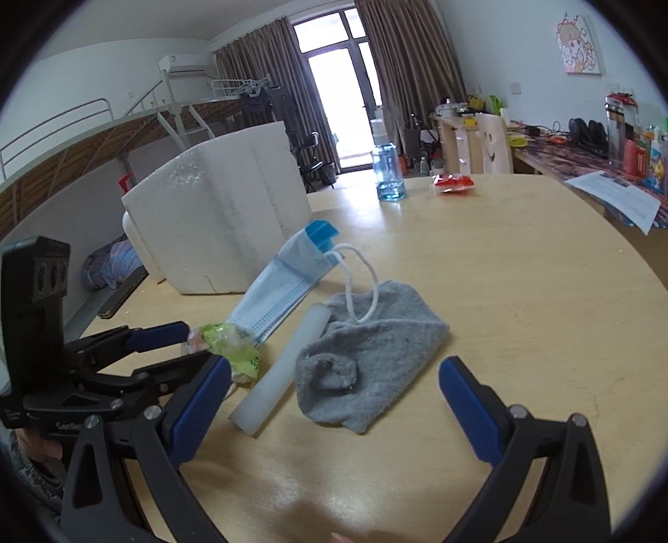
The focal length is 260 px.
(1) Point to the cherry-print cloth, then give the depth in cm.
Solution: cherry-print cloth not visible
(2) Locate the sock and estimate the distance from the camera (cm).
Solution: (371,359), 14.6 cm
